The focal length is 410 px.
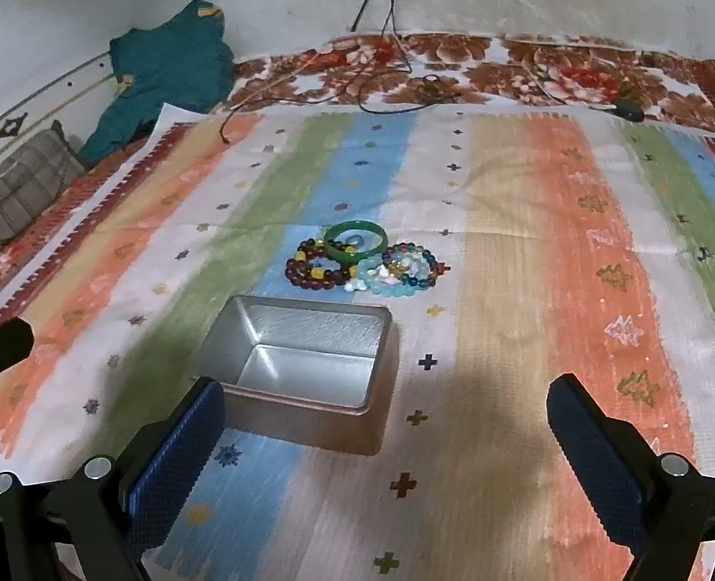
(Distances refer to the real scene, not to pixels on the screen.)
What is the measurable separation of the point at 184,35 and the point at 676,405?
138.3cm

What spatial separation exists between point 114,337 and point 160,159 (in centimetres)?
50.7

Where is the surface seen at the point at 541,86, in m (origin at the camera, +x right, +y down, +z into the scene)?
(0.390, -0.440, 0.733)

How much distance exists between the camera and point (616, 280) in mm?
362

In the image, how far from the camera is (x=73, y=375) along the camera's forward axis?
376 mm

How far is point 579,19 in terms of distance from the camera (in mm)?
758

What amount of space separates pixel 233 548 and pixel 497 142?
2.095 ft

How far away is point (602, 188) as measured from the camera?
0.47 m

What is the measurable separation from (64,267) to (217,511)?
1.695 feet

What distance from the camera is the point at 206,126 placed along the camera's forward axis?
0.84 m

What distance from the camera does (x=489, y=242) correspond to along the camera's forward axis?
0.43 meters

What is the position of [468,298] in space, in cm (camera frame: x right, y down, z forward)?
(10.6, 0.8, 38.0)

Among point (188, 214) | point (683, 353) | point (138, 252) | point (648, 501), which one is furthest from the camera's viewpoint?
point (188, 214)

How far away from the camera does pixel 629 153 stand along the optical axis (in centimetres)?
53.5

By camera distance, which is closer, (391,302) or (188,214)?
(391,302)

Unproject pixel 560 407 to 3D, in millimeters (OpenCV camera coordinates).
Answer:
(56, 33, 100)

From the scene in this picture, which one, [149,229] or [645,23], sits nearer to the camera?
[149,229]

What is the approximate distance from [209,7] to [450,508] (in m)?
1.35

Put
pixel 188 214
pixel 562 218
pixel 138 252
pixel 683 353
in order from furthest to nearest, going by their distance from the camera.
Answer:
pixel 188 214, pixel 138 252, pixel 562 218, pixel 683 353

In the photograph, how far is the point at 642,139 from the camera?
0.56m

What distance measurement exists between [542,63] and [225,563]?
1.03 meters

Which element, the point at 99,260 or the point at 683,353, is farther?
the point at 99,260

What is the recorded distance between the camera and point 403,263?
0.43 meters
